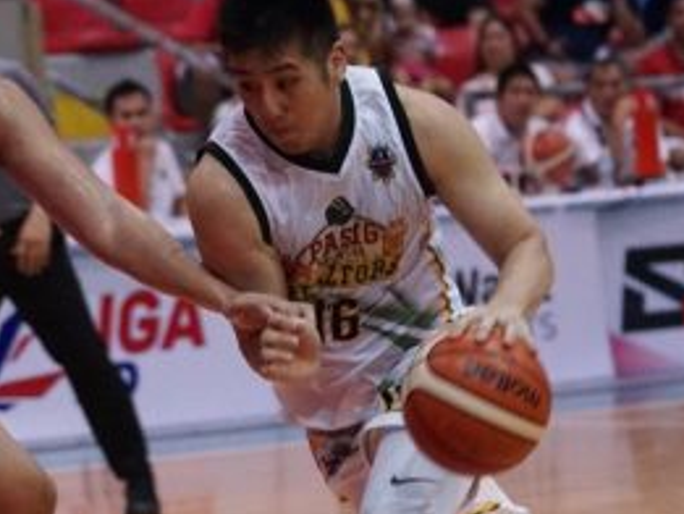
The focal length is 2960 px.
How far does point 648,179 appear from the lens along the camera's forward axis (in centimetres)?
1662

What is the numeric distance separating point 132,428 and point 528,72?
5.19 m

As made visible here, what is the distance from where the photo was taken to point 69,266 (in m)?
11.7

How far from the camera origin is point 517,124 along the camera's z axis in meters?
16.2

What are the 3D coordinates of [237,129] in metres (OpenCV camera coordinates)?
(-0.21, -0.25, 5.82)

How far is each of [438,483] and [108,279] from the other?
9280mm

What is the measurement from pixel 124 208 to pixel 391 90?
573 mm

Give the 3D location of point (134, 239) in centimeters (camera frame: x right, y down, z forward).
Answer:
(-40, -3, 566)

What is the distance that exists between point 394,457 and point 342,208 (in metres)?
0.52

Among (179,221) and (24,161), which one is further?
(179,221)

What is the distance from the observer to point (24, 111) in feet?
19.0

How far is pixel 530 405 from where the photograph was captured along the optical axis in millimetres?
5080

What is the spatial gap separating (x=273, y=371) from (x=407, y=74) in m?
11.7

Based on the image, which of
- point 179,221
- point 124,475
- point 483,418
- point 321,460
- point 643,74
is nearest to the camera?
point 483,418

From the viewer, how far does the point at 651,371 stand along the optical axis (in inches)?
646

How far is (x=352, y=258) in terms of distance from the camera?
228 inches

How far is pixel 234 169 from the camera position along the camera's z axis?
572 cm

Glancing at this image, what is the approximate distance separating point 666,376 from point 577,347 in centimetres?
56

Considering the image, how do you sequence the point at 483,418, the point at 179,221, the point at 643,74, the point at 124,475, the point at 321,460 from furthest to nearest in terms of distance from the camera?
the point at 643,74 > the point at 179,221 > the point at 124,475 > the point at 321,460 > the point at 483,418

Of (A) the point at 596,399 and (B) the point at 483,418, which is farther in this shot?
(A) the point at 596,399

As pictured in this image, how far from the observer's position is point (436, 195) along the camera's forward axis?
19.2 feet

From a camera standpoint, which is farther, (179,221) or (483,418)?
(179,221)

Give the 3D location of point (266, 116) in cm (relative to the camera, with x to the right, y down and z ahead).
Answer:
(-14, -26, 560)
